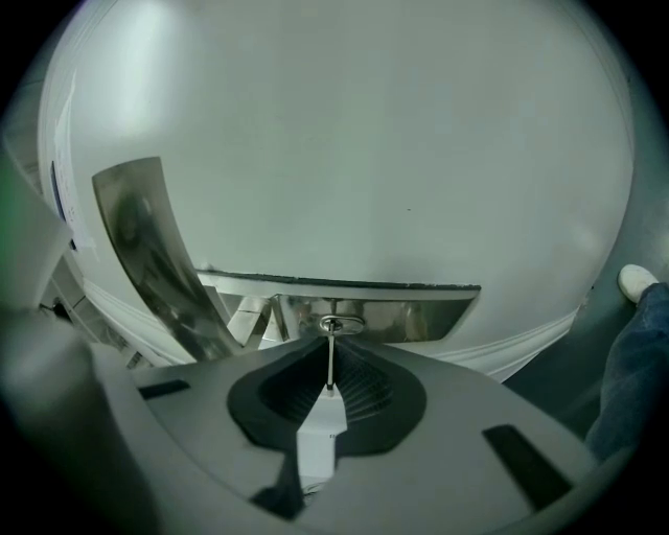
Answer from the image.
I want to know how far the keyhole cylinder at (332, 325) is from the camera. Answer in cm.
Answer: 13.9 cm
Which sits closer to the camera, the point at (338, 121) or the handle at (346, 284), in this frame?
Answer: the point at (338, 121)
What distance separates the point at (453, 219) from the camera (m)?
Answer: 0.093 m
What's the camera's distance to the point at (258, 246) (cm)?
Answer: 10.8 cm
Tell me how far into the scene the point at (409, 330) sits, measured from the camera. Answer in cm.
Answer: 14.0 cm
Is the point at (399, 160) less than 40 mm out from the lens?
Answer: no
